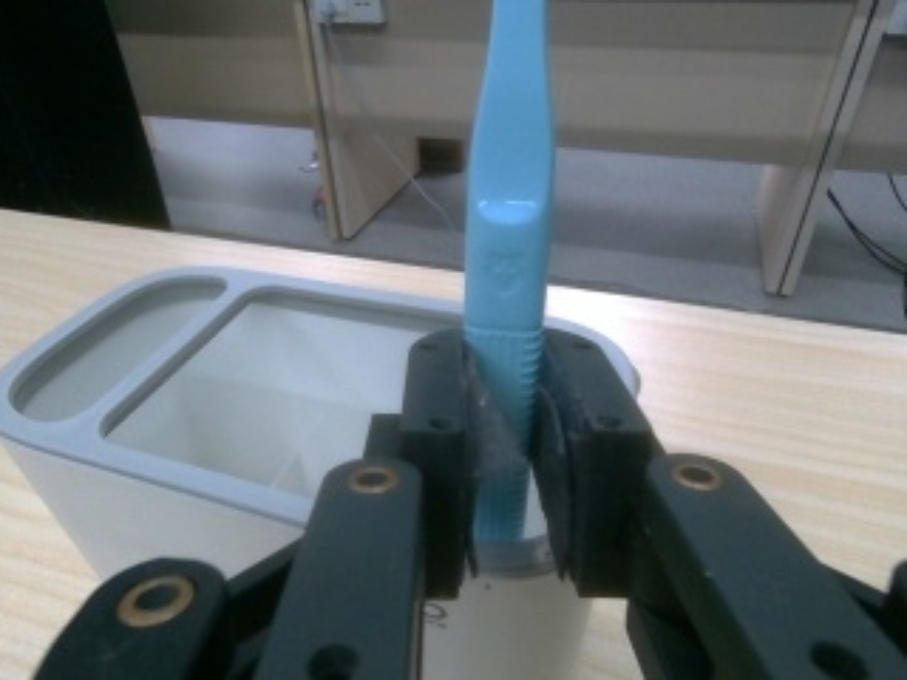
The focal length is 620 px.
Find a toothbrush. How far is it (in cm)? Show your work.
Location: (508, 194)
Endpoints: (465, 269), (544, 271)
Apparent size = √((544 - 465)² + (271 - 269)²) = 79 px
Physical size ≈ 1.2 cm
Distance = focal length × physical size / apparent size = 620 × 1.2 / 79 = 9.4 cm
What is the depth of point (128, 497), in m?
0.130
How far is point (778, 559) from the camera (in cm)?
5.6
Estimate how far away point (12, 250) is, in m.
0.463
